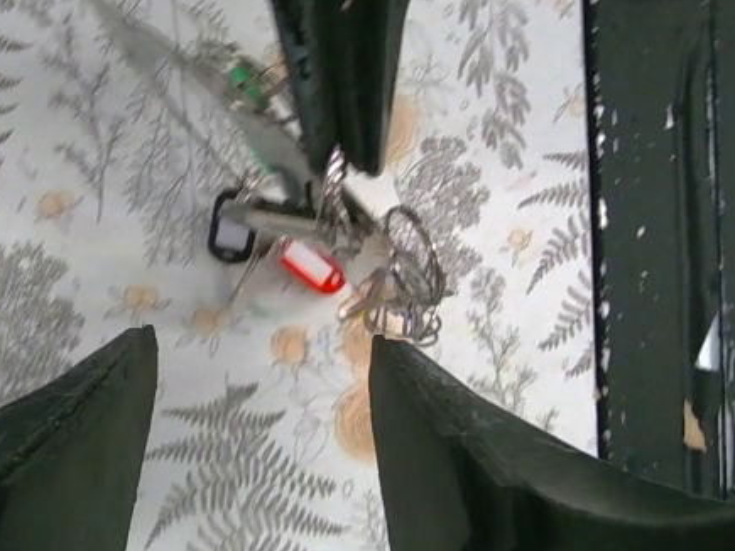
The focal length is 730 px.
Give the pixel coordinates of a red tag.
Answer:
[313,267]

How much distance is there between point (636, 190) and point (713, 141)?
0.048 meters

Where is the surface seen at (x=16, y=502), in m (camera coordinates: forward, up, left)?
(0.069, -0.023, 0.035)

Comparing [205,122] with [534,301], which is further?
[534,301]

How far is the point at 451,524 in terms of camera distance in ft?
0.284

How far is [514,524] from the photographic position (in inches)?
2.61

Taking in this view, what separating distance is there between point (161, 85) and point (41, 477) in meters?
0.300

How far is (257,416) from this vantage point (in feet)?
1.175

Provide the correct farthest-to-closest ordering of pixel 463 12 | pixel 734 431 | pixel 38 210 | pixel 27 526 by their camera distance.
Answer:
1. pixel 734 431
2. pixel 463 12
3. pixel 38 210
4. pixel 27 526

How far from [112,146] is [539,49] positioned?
0.220 m

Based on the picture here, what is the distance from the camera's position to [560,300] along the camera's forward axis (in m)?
0.384

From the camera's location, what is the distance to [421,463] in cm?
10.3

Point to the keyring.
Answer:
[413, 267]

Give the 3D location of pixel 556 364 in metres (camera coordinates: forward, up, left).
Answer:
(0.384, -0.045, -0.094)

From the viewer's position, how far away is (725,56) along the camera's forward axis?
39.2 centimetres

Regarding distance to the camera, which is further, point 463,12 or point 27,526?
point 463,12

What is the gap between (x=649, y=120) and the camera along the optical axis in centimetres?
38.8

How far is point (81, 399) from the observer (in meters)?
0.098

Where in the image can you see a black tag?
(228, 234)

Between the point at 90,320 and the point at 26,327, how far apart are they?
3.2cm

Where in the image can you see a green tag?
(240,80)
